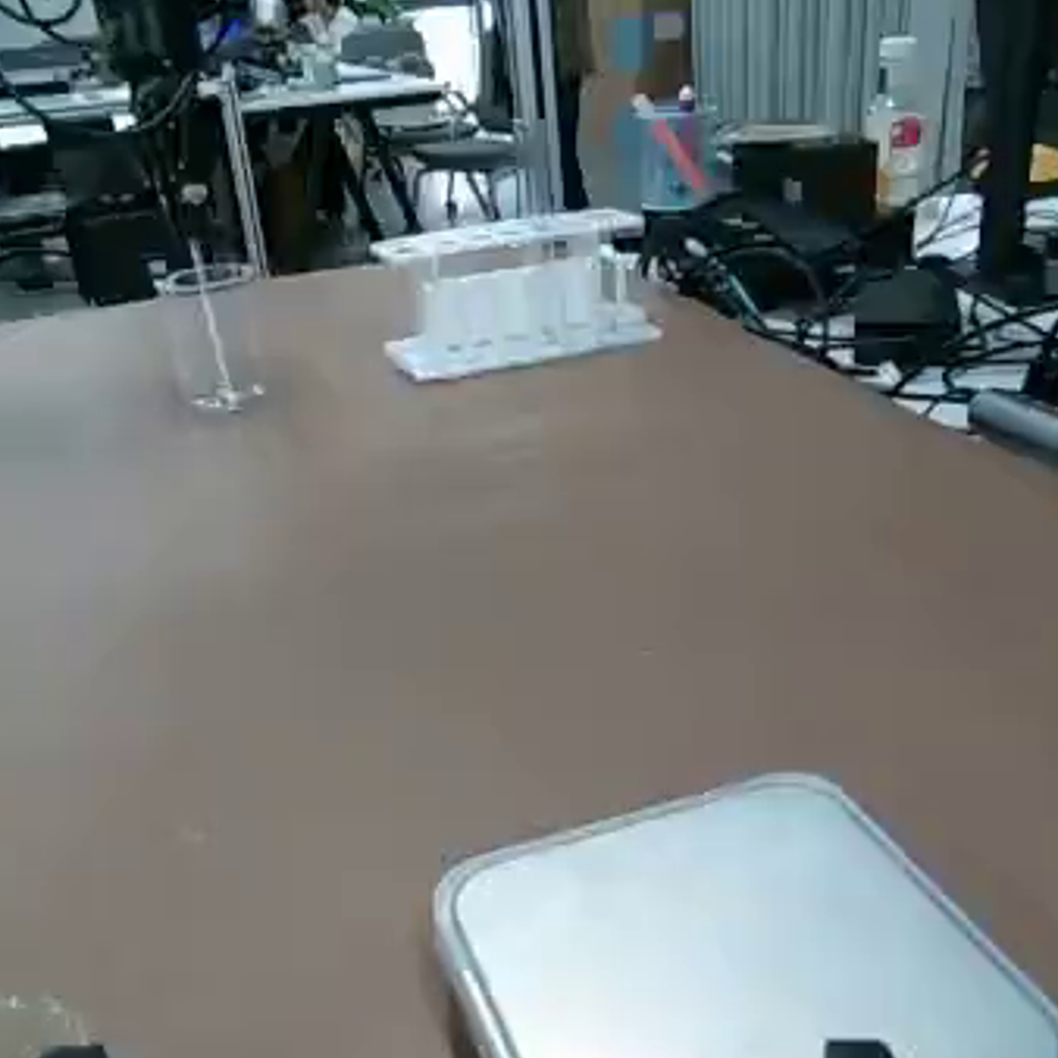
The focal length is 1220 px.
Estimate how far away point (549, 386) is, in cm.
93.8
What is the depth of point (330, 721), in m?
0.540
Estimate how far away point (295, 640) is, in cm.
60.7
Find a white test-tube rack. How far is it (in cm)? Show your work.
Location: (536, 305)
Edge pixels: (504, 224), (527, 366)
Span in pixels = √((527 − 504)² + (366 − 224)²) = 144 px
Real span ≈ 11.6 cm
Depth = focal length × real span ÷ span in pixels = 1220 × 11.6 ÷ 144 = 98.3 cm
